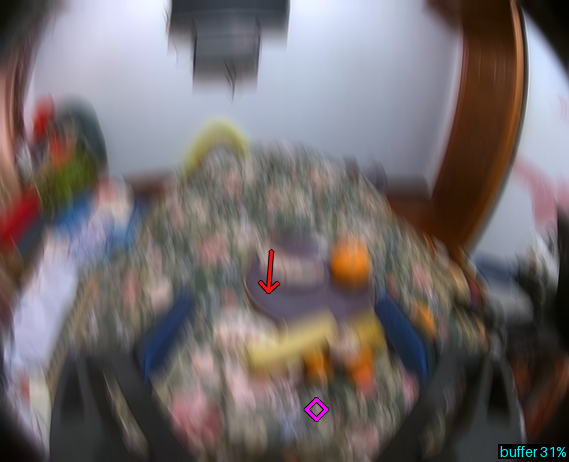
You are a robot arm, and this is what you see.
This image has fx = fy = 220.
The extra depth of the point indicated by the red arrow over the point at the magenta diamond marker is 0.14 meters.
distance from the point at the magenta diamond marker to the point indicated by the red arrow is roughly 0.18 meters
